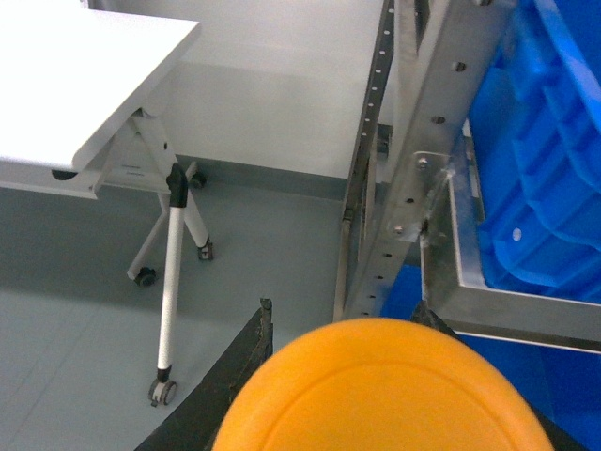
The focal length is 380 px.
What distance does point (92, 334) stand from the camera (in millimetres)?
1052

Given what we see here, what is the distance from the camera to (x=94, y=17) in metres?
0.759

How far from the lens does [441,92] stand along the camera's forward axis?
1.103ft

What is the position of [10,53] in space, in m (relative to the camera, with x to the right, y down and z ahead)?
(-0.507, -0.311, 0.638)

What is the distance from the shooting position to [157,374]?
94.0 cm

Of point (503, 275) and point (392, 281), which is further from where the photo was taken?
point (392, 281)

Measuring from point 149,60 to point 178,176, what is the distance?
0.276 m

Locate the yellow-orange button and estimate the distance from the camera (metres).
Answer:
[385, 394], 0.064 metres

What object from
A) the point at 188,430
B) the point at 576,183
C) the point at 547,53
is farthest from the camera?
the point at 547,53

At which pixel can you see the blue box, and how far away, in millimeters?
(541,160), 275 millimeters

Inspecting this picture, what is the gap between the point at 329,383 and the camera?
65 mm

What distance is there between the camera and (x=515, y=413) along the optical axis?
2.58 inches

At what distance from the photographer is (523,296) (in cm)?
31.1

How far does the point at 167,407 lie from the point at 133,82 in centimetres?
76.7

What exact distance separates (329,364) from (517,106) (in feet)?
1.079

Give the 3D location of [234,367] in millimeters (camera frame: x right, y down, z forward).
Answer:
(-14, 26, 73)

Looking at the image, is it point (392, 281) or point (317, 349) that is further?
point (392, 281)

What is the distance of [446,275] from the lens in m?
0.351

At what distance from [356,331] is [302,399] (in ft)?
0.060
